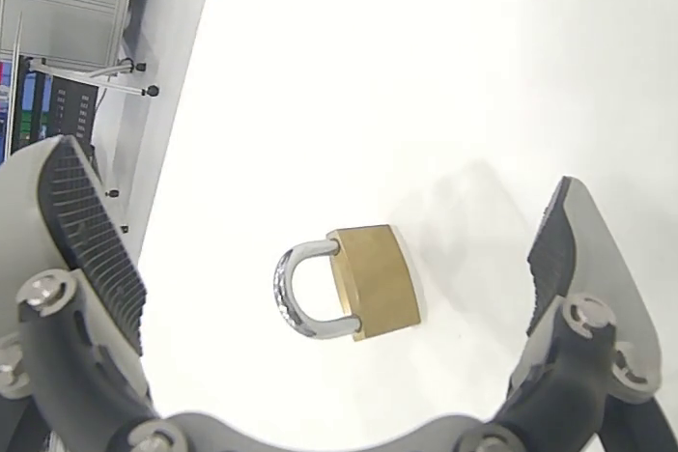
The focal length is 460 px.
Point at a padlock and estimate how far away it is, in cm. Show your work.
Pixel: (370, 271)
Edges: (328, 234), (356, 339)
Span in pixels = √((356 − 328)² + (339 − 234)²) = 109 px
Actual span ≈ 4.2 cm
Distance from the camera = focal length × actual span / span in pixels = 460 × 4.2 / 109 = 17.7 cm
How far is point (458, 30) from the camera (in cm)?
18.1
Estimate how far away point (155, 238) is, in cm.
44.7
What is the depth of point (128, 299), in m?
0.10
